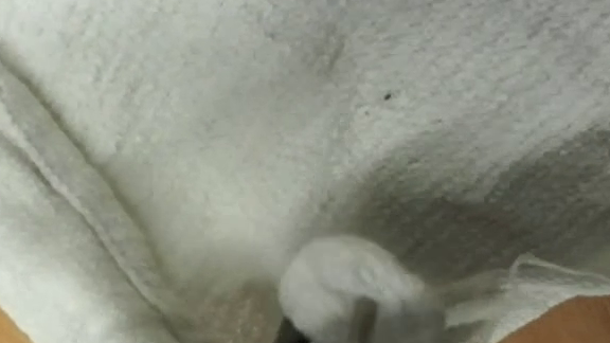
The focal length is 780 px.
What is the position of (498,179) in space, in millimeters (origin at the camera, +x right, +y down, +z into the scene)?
(44, 2, 190)

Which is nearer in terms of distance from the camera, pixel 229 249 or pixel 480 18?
pixel 480 18

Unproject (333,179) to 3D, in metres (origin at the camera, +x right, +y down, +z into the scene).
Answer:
(0.007, 0.002, 0.196)

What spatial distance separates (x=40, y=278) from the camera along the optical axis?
0.654 ft

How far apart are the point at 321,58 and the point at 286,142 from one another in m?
0.02

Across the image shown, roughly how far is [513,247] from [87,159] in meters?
0.11

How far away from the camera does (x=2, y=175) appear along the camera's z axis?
7.75 inches

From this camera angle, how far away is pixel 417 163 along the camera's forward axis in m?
0.19

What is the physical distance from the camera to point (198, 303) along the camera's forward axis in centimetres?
21.1

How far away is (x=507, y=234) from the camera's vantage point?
194mm

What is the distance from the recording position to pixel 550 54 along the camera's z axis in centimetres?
18.0

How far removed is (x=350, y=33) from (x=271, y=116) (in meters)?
0.03

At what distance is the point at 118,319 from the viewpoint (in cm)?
19.9

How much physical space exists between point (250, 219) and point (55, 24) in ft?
0.23

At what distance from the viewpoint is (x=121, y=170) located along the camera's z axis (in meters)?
0.20

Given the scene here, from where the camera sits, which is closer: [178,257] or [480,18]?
[480,18]

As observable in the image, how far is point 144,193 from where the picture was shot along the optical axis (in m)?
0.21

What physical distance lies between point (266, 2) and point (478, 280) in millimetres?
85

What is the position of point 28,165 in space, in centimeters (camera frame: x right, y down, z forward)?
(-7.3, -0.2, 19.8)

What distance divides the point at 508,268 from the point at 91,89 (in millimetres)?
113
